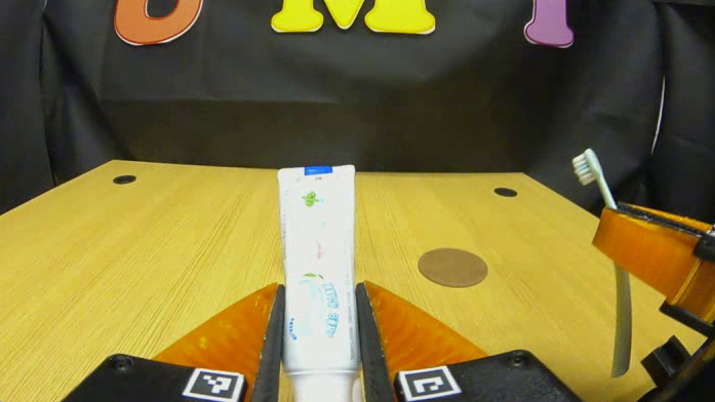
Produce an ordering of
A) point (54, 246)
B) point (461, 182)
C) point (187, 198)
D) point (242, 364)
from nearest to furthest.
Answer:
point (242, 364), point (54, 246), point (187, 198), point (461, 182)

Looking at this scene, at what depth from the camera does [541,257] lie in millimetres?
408

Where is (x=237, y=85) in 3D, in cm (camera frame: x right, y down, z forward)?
(-24.5, -26.6, 60.0)

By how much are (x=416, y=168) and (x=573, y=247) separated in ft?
1.317

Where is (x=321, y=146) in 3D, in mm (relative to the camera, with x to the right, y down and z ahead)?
(-75, -131, 679)

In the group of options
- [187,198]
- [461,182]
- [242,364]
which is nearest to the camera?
[242,364]

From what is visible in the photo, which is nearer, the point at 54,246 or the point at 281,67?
the point at 54,246

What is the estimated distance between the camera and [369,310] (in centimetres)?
12.4

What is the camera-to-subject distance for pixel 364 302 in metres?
0.131

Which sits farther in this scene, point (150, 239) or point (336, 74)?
point (336, 74)

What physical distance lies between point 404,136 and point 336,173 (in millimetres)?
569

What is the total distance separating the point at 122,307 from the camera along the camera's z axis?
257 mm

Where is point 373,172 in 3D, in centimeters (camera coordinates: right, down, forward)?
(3.7, -7.0, 72.2)

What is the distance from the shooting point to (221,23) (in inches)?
21.37

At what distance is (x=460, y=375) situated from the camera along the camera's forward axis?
0.237 ft

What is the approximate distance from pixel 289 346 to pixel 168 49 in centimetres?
71.9

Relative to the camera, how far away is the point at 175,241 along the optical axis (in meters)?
0.391

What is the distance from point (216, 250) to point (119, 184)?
349mm

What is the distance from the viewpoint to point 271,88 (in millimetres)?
610

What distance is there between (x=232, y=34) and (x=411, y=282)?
61.7cm

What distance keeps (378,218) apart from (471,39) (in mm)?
465

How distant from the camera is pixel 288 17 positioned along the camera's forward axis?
55.2cm

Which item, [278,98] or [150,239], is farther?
[278,98]
